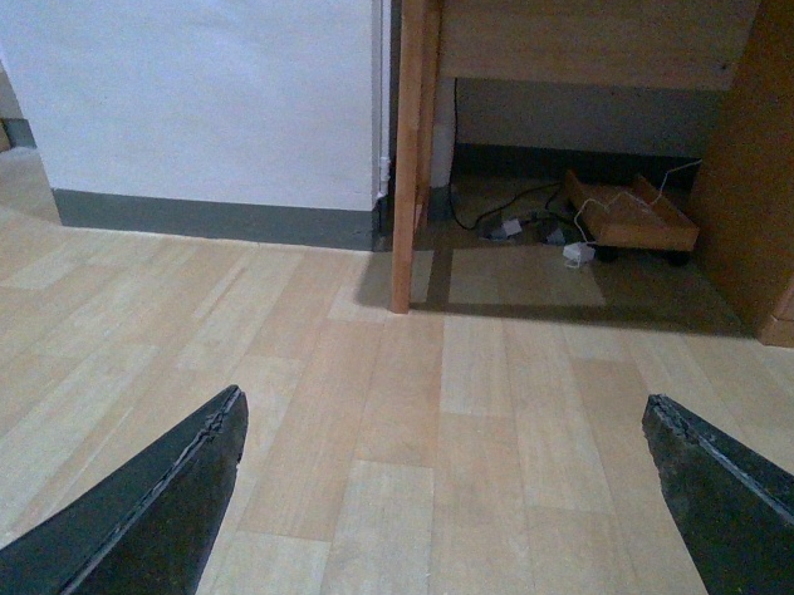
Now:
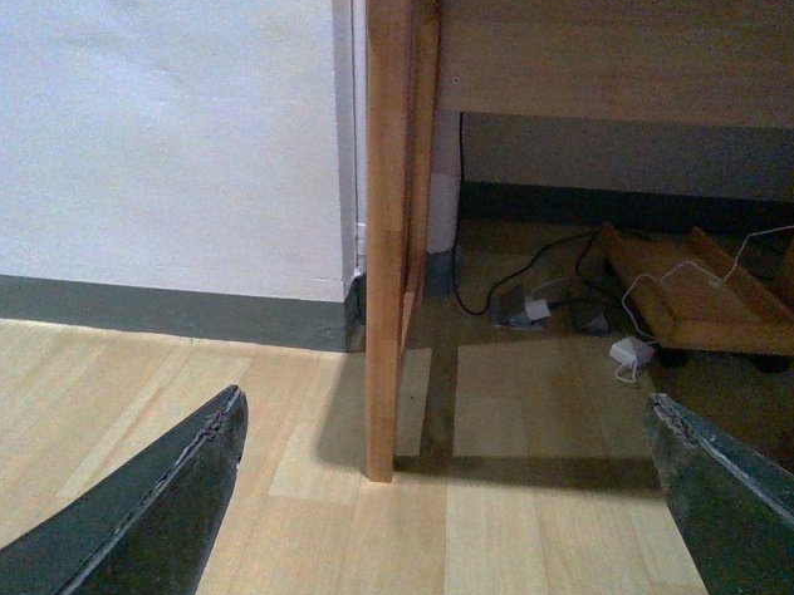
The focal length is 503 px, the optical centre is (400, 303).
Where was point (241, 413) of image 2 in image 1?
on the gripper
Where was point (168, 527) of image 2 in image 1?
on the gripper
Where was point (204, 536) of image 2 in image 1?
on the gripper
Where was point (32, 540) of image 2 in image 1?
on the gripper
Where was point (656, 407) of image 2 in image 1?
on the gripper
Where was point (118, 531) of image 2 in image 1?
on the gripper
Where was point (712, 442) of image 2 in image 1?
on the gripper
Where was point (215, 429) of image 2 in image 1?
on the gripper
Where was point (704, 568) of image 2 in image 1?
on the gripper
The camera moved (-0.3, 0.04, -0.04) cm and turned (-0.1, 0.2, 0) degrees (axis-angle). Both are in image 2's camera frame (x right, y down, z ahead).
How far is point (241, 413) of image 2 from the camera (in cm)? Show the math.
In image 1: it moves with the camera, so can't triangulate
Depth by eye ≈ 9.9 cm
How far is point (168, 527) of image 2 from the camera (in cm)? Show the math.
In image 1: it moves with the camera, so can't triangulate
Depth by eye ≈ 7.5 cm
